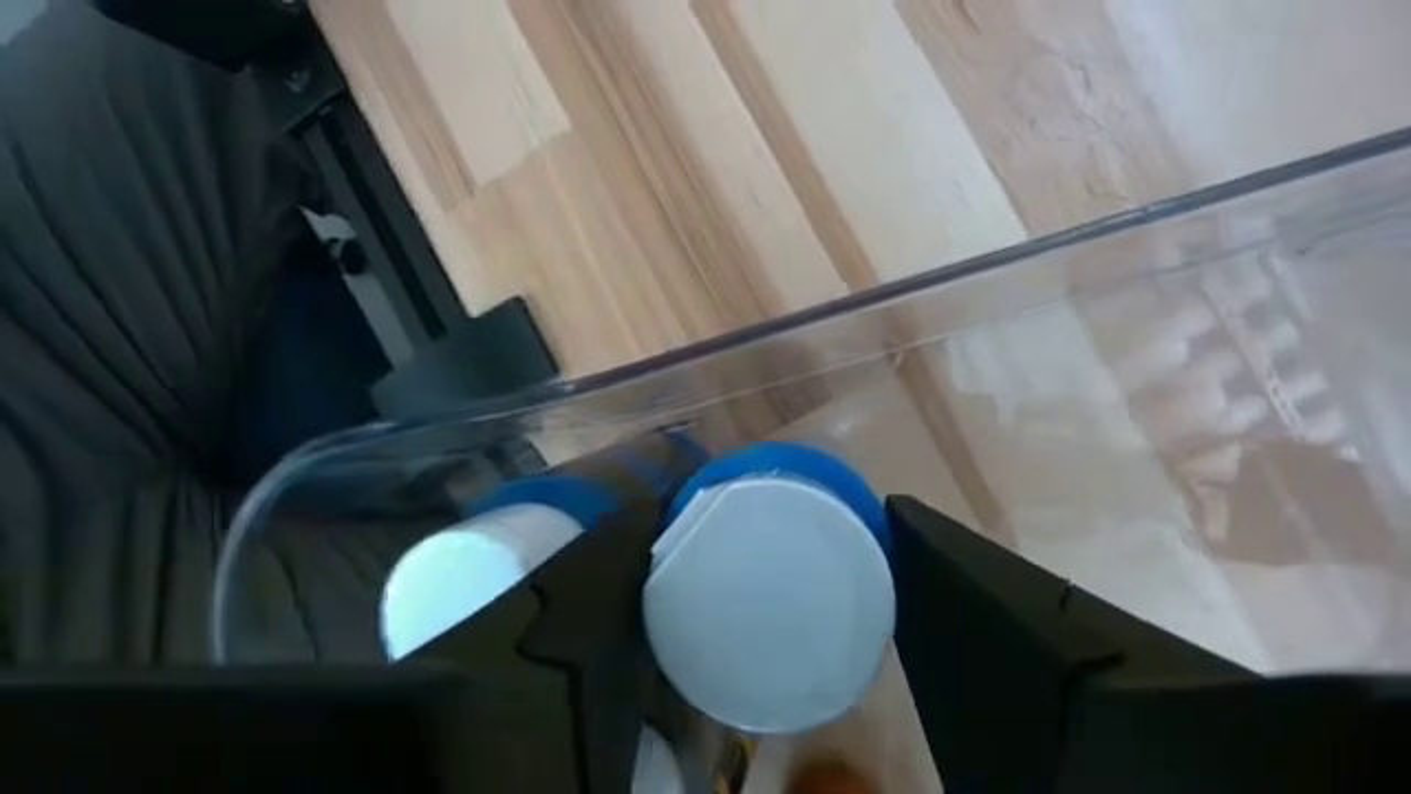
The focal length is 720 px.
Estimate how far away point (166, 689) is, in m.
0.034
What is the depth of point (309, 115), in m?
0.213
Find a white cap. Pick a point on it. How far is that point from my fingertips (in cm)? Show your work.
Where the fingertips would meet: pixel (774, 521), depth ≈ 10.9 cm
White cap: pixel (766, 596), depth ≈ 7.6 cm
Ahead = object depth − fingertip depth = 7.6 − 10.9 = -3.3 cm
Right of the fingertips ≈ -0.4 cm
Down from the fingertips ≈ 0.2 cm
Distance = √(ahead² + right² + down²) = √((-3.3)² + (-0.4)² + 0.2²) = 3.3 cm
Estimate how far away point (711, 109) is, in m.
0.188
